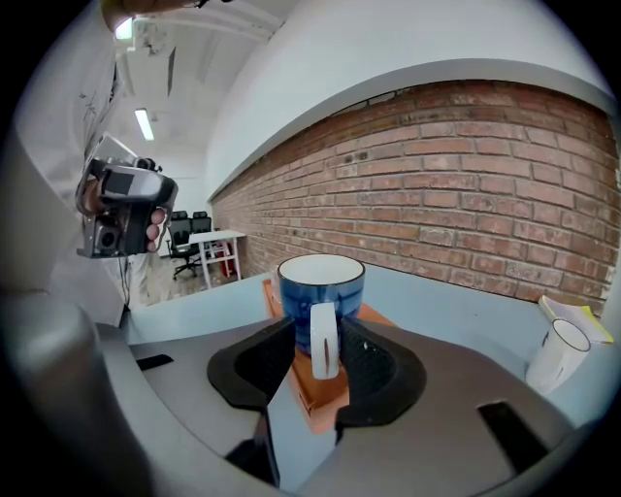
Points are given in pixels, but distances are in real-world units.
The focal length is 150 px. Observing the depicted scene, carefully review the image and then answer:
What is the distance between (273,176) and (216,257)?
1.17 metres

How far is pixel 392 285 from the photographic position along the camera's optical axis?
0.40m

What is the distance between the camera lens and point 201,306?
0.30 metres

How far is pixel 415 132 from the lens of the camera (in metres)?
0.36

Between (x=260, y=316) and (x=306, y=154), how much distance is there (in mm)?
797

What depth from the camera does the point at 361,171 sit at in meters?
0.53

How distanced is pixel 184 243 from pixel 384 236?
322.0 cm

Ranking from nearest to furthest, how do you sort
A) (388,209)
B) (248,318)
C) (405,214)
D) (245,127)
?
(248,318), (405,214), (388,209), (245,127)

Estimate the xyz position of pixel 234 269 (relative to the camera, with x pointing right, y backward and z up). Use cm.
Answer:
(-138.7, -225.8, -34.8)

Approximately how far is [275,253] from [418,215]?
38.96 inches

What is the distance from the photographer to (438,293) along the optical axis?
0.33 meters

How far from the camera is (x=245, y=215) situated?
59.91 inches

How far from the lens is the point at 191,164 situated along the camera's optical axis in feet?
8.77

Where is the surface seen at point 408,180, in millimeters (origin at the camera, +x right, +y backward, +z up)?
(305, -420, 230)

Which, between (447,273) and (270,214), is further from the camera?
(270,214)

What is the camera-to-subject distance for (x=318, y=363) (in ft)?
0.27

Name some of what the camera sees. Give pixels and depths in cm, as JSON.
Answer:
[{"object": "blue cup", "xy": [320, 287], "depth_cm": 10.2}]

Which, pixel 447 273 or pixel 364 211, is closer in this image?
pixel 447 273
